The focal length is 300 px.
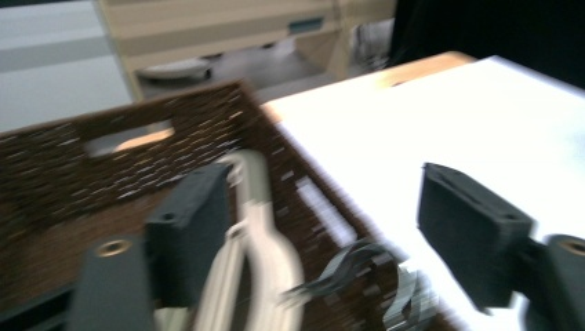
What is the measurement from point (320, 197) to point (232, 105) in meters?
0.182

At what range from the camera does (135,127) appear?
315 millimetres

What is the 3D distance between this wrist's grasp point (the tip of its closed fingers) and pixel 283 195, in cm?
19.2

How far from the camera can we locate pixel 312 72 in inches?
77.81

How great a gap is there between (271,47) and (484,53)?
151.3 cm

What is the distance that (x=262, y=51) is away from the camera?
87.51 inches

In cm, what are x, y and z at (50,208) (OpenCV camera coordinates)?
(-25.6, 4.6, 31.4)

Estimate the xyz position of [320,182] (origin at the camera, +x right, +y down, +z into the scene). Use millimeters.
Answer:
(21, 13, 226)

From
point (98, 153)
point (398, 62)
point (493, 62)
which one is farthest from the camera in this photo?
point (398, 62)

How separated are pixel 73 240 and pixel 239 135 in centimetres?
21.1

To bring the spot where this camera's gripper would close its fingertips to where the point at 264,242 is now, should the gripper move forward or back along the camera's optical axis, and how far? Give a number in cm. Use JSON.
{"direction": "forward", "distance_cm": 12.5}

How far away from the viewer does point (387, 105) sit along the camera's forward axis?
1.735 feet

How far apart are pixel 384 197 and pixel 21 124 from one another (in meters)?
1.433

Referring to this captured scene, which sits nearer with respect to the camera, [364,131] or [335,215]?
[335,215]

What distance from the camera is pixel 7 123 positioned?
113.6cm

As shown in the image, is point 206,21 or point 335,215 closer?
point 335,215

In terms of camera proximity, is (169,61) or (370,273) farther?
(169,61)

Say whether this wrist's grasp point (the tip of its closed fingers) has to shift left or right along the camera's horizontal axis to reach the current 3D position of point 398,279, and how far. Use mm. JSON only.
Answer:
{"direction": "right", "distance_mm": 54}

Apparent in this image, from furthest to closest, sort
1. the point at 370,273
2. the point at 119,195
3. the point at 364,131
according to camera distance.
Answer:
1. the point at 364,131
2. the point at 119,195
3. the point at 370,273

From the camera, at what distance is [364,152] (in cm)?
43.3

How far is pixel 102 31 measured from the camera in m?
1.139

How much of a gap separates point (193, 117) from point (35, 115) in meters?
1.234

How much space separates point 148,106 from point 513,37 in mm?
1239

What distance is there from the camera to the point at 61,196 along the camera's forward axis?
0.313m

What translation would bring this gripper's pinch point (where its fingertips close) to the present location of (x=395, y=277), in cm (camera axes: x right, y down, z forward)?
(5.3, 6.1, 6.9)

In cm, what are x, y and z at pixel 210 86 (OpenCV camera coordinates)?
(-9.2, -8.8, 33.3)

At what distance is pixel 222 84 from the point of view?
0.336m
